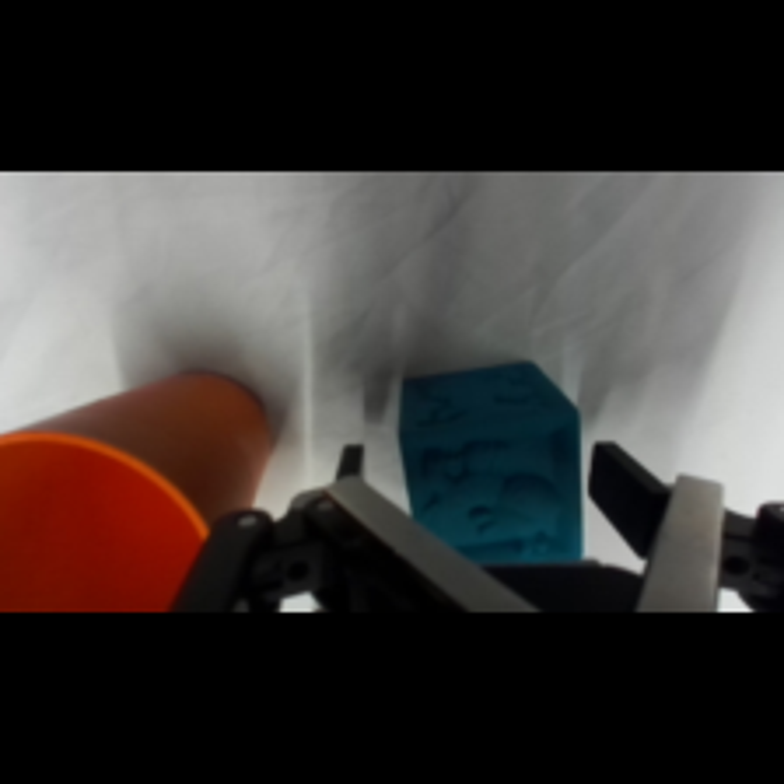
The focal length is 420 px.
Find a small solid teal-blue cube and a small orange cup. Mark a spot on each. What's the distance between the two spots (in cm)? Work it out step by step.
Small solid teal-blue cube: at (491, 467), depth ≈ 13.2 cm
Small orange cup: at (124, 495), depth ≈ 17.0 cm
Gap across the image ≈ 14.0 cm
Depth gap = 17.0 - 13.2 = 3.8 cm
Distance = √(gap across the image² + depth gap²) = √(14.0² + 3.8²) = 14.5 cm
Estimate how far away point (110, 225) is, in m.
0.161
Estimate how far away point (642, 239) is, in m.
0.155
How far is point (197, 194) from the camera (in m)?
0.156
